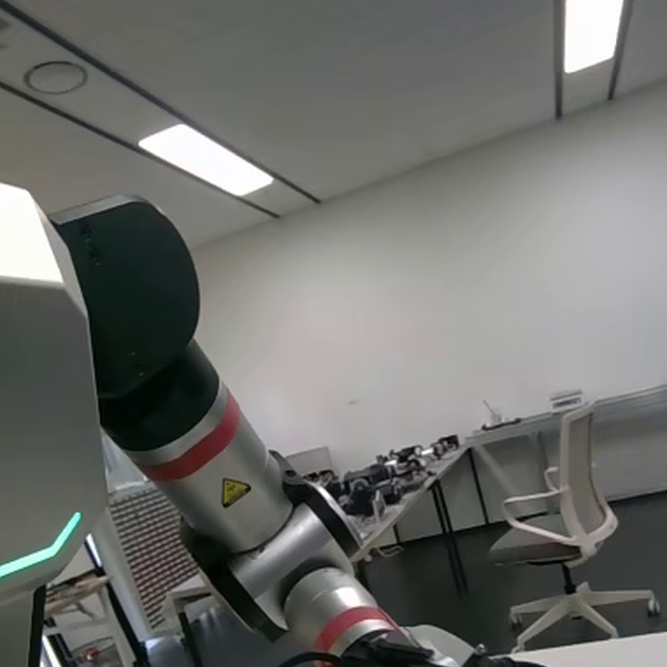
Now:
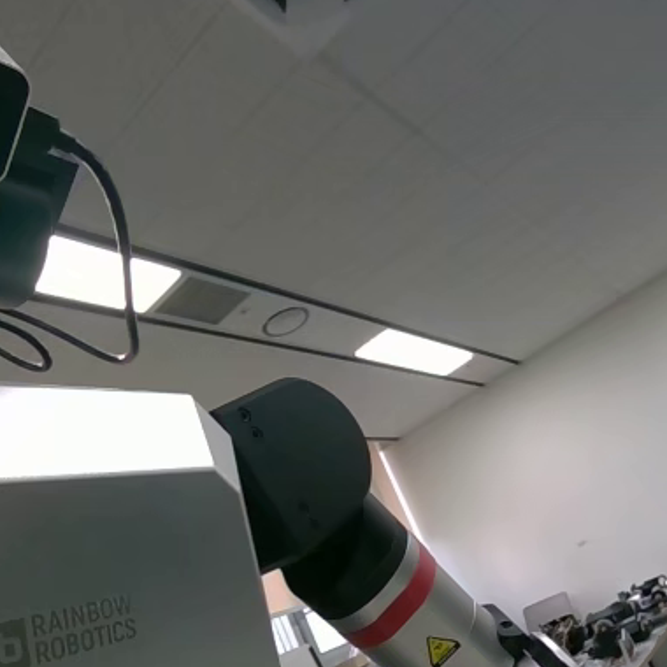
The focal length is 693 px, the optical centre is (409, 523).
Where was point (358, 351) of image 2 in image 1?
[144, 142]
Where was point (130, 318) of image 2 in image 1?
out of view
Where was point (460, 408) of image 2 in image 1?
[250, 235]
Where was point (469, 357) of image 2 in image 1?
[268, 182]
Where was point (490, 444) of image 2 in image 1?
[276, 283]
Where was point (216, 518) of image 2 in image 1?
[62, 342]
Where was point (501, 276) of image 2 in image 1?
[317, 99]
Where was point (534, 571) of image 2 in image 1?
[301, 422]
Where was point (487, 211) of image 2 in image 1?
[315, 17]
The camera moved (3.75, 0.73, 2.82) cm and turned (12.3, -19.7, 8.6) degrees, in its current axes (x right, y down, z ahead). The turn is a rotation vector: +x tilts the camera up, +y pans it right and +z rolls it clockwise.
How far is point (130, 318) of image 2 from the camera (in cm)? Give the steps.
Match in image 1: out of view, so can't triangulate
Depth ≈ 37.3 cm
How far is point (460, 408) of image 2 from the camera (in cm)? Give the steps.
Match in image 1: (250, 235)
Lens distortion: small
With the camera's turn undone = (250, 235) rotated by (-12.3, 19.7, -8.6) degrees = (466, 410)
Shift in x = 466 − 460 = 6 px, too small to triangulate
Depth ≈ 543.4 cm
